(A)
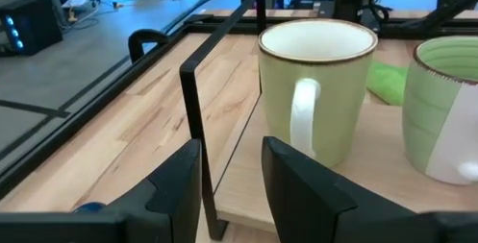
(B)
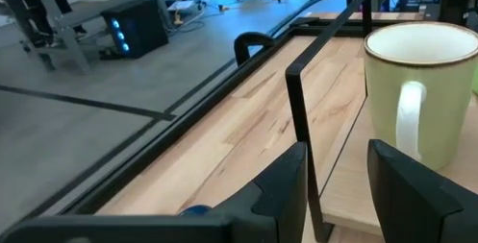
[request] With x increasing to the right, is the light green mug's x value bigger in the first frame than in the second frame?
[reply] No
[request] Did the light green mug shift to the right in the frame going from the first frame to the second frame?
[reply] Yes
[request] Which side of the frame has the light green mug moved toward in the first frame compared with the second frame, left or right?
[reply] Left
